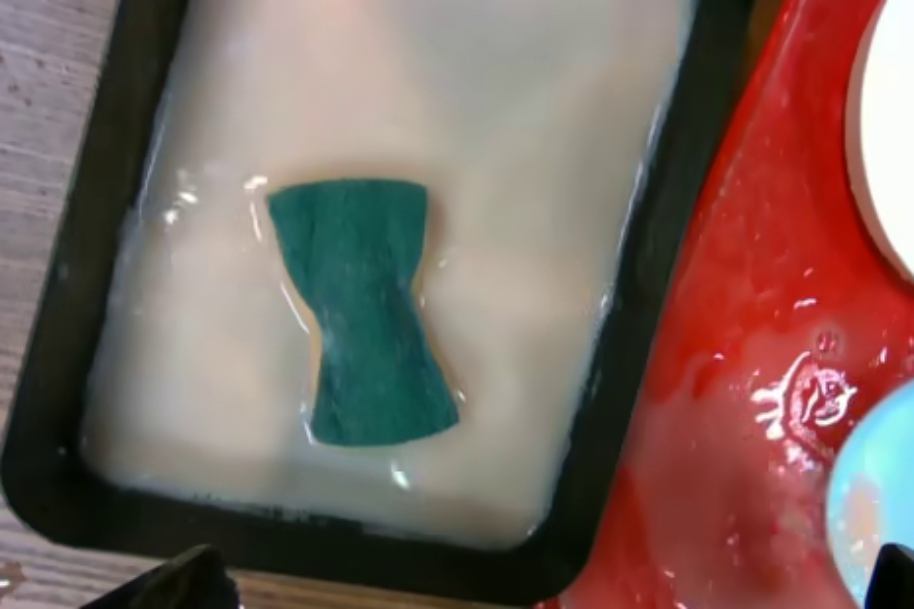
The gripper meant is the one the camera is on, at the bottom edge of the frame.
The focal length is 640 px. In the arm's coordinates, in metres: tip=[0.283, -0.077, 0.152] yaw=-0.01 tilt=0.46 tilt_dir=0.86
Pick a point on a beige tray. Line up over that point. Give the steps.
Beige tray: pixel (57, 401)
Spot straight below the gripper: (421, 399)
Gap right in the image ~ -0.117 m
Gap up in the image ~ 0.005 m
Image right, in the arm's axes = (cos(yaw), sin(yaw)) = (cos(-0.01), sin(-0.01)) = (1.000, -0.010)
Image up, in the arm's axes = (-sin(yaw), cos(yaw)) = (0.010, 1.000)
Move = gap right * image right + gap up * image up = -0.117 * (1.000, -0.010) + 0.005 * (0.010, 1.000) = (-0.117, 0.006) m
Goal = tip + move = (0.283, -0.077) + (-0.117, 0.006) = (0.166, -0.071) m
Distance to move = sqrt((-0.117)**2 + 0.006**2) = 0.117 m
Lined up to begin with (within 0.02 m)? 0.117 >= 0.02, so no
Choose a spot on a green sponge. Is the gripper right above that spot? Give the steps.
Green sponge: pixel (372, 311)
Spot straight below the gripper: (421, 399)
Gap right in the image ~ -0.018 m
Gap up in the image ~ 0.034 m
Image right, in the arm's axes = (cos(yaw), sin(yaw)) = (cos(-0.01), sin(-0.01)) = (1.000, -0.010)
Image up, in the arm's axes = (-sin(yaw), cos(yaw)) = (0.010, 1.000)
Move = gap right * image right + gap up * image up = -0.018 * (1.000, -0.010) + 0.034 * (0.010, 1.000) = (-0.018, 0.034) m
Goal = tip + move = (0.283, -0.077) + (-0.018, 0.034) = (0.265, -0.043) m
Distance to move = sqrt((-0.018)**2 + 0.034**2) = 0.038 m
Lined up (within 0.02 m)? 0.038 >= 0.02, so no
